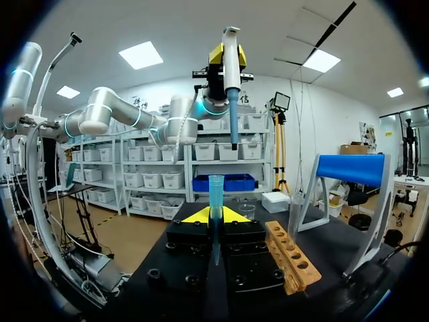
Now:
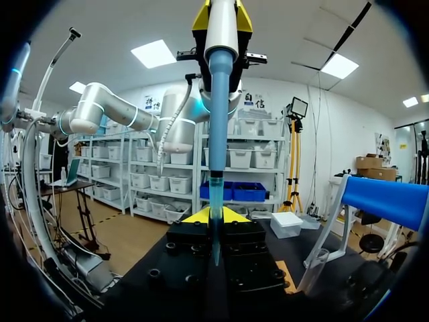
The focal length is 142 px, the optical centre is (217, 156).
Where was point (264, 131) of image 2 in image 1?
[249, 125]
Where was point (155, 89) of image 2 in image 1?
[141, 90]
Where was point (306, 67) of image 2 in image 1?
[288, 63]
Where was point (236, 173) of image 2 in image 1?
[226, 165]
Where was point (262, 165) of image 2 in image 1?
[249, 156]
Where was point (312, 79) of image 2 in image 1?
[294, 74]
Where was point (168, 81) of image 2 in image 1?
[153, 81]
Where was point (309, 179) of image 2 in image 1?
[295, 167]
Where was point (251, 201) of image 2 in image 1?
[241, 191]
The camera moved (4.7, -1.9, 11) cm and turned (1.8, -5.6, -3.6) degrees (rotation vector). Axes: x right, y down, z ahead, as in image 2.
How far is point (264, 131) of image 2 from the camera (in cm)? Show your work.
Same point in image 1: (249, 125)
Lens distortion: small
Corrected for the turn = (249, 125) rotated by (-1.8, 5.6, 3.6) degrees = (266, 131)
Disparity in x = 266 - 264 = 2 px, too small to triangulate
Estimated depth: about 179.0 cm
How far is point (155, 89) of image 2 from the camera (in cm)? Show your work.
Same point in image 1: (141, 90)
Lens distortion: too large to triangulate
Estimated depth: about 256.8 cm
